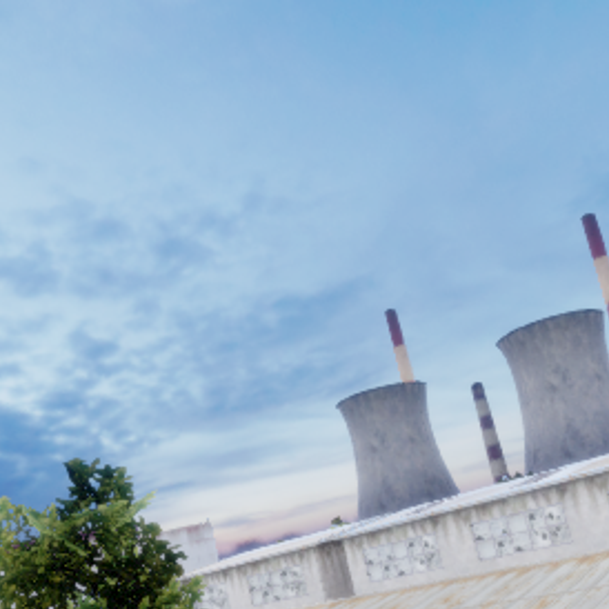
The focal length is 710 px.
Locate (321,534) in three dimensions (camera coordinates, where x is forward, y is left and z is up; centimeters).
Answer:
(5057, -134, -1771)

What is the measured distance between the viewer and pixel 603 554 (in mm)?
15941

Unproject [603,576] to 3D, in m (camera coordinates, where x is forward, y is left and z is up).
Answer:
(13.89, -6.47, -6.02)

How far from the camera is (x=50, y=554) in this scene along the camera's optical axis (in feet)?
41.5

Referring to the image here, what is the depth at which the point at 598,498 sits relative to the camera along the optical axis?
31.9 meters

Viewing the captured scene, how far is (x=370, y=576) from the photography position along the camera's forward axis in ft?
134

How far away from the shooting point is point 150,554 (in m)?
13.4

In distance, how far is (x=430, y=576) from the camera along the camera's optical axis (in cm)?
3794

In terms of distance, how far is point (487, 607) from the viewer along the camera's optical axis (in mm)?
14561

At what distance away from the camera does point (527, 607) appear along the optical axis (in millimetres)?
13464

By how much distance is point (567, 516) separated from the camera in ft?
108
